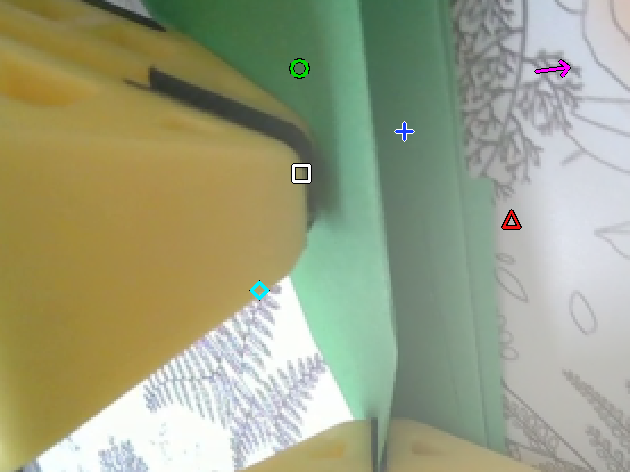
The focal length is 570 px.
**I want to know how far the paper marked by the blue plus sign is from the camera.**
0.076 m

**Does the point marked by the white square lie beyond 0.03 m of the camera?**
yes

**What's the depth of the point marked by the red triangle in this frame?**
0.073 m

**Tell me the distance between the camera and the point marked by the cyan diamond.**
0.066 m

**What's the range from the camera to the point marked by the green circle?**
0.075 m

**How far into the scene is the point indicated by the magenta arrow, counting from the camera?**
0.063 m

